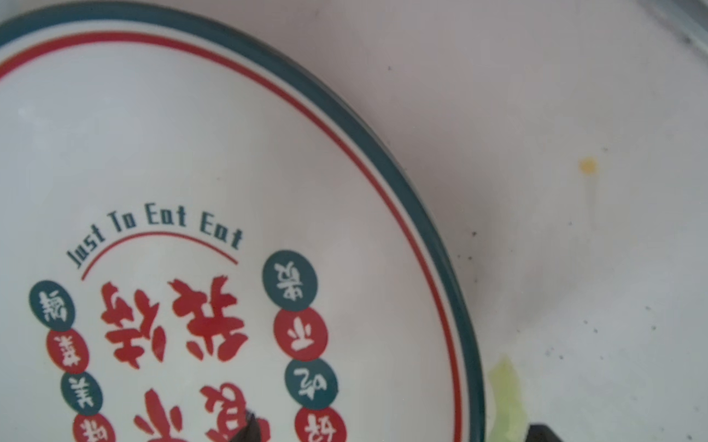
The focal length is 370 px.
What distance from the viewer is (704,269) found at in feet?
0.308

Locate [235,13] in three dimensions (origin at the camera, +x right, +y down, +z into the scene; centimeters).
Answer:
(-3.5, -5.9, 11.9)

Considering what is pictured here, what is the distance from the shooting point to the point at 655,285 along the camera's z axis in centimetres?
9.8

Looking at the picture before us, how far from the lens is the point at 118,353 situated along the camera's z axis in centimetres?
14.3

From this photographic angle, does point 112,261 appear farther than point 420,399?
Yes

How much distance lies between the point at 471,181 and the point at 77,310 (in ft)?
0.479

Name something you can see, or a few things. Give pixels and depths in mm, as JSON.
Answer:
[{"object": "red-lettered white plate", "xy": [163, 161], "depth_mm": 122}]

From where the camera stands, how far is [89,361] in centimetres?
14.7

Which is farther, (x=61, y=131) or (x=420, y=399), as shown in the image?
(x=61, y=131)

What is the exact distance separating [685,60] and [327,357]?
0.128 meters

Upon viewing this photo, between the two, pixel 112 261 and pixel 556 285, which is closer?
pixel 556 285

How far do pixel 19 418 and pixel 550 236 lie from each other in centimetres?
20.9

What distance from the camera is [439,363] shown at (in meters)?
0.094

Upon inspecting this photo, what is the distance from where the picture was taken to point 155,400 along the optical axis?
0.467ft

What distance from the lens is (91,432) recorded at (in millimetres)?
154

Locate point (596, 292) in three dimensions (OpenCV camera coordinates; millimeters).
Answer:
(73, 20, 103)

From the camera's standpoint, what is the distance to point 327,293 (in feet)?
0.374

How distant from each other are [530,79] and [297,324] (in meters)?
0.098
